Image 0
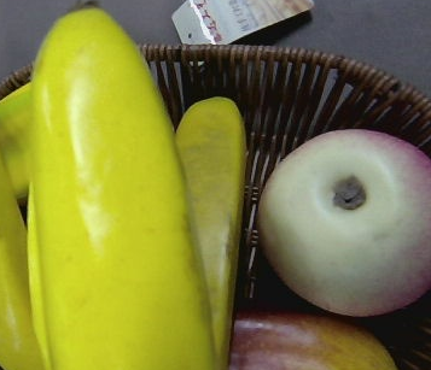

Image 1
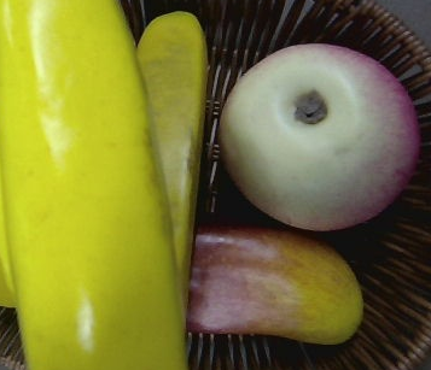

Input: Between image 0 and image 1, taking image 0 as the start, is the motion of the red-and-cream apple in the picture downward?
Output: No.
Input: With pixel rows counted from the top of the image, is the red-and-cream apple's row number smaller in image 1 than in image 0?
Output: Yes.
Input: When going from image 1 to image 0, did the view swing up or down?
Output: Up.
